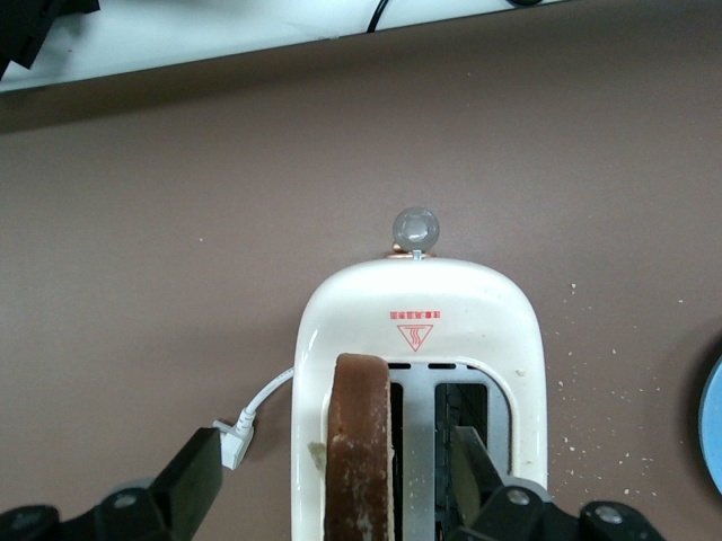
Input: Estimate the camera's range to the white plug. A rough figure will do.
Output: Approx. 14 in
